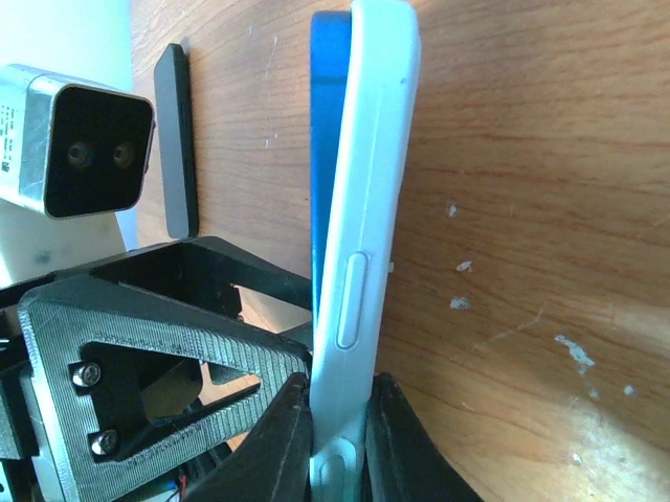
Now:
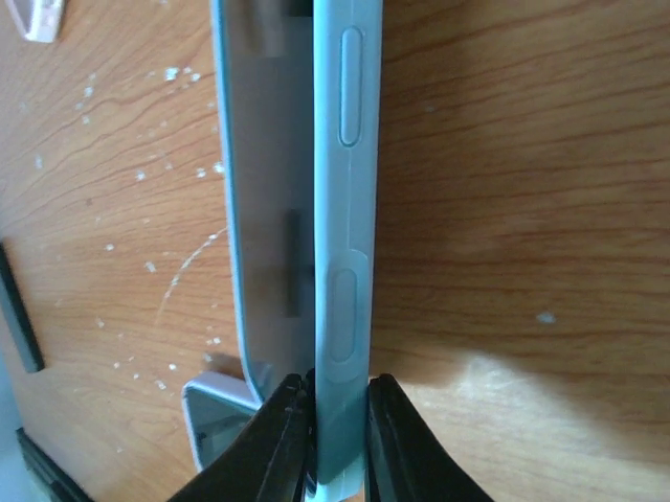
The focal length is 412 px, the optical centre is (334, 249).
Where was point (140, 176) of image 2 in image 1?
out of view
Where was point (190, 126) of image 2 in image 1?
out of view
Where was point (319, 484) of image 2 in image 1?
moved
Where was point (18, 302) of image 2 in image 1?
[188, 140]
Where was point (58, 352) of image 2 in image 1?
[230, 220]
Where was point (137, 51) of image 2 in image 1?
out of view
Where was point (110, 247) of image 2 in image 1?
out of view
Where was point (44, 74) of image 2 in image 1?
out of view
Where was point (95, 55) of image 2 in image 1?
out of view
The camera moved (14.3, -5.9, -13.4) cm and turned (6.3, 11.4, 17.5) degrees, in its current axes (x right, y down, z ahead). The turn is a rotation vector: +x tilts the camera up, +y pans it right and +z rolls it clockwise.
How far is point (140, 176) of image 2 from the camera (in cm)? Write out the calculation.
Match in image 1: out of view, so can't triangulate
Depth by eye ≈ 19.3 cm
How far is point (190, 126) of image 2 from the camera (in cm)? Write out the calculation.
Match in image 1: out of view, so can't triangulate
Depth by eye ≈ 15.8 cm
